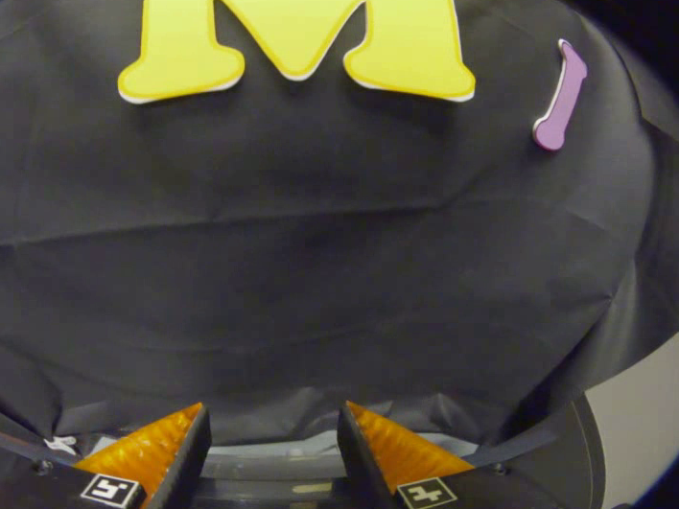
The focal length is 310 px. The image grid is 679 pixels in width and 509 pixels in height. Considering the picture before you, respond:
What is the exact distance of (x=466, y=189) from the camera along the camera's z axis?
40.8 cm

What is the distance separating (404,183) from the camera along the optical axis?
375mm

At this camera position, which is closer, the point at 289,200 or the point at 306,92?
the point at 306,92

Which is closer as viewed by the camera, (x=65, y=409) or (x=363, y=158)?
(x=363, y=158)

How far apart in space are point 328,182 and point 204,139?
5.76 inches

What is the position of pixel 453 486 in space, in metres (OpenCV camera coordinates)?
(0.039, 0.075, 0.061)

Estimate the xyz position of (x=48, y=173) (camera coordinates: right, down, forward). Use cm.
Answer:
(-31.5, -12.2, 21.8)

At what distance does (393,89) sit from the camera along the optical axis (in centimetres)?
28.0

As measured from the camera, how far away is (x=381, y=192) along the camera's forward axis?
37.4 centimetres

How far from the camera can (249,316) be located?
1.510 ft

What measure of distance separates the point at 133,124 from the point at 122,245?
177 mm

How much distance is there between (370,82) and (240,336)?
476mm

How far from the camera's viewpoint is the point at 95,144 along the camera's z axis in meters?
0.226

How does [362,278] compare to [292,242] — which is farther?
[362,278]

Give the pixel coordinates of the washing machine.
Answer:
[275,495]

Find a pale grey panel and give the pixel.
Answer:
(647, 409)

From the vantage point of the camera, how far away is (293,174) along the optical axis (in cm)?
32.7

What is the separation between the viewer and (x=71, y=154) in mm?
220

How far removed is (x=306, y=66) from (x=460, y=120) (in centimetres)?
20.1
